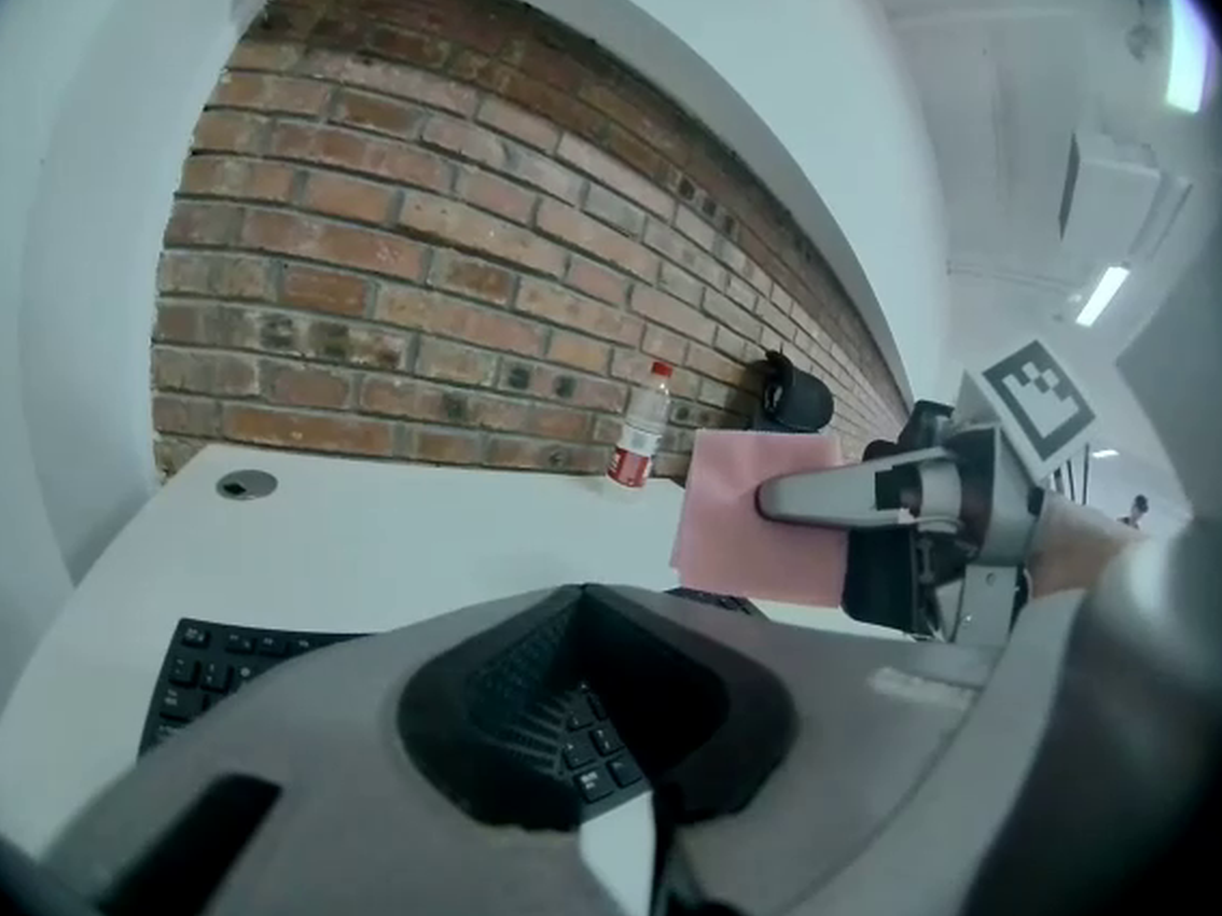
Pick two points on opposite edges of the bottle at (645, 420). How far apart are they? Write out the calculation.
Actual size ~ 19.2 cm
Edge pixels: (624, 483), (665, 362)
Size in pixels = sqrt((665 - 624)**2 + (483 - 362)**2) = 128 px
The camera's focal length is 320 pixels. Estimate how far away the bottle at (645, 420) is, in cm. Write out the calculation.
Depth = focal length * actual size / size in pixels = 320 * 19.2 / 128 = 48.0 cm
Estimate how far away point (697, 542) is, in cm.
18.3
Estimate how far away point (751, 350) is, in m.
0.723
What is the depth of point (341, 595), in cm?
20.0
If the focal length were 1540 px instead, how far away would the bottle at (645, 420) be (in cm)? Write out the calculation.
Depth = focal length * actual size / size in pixels = 1540 * 19.2 / 128 = 231.0 cm
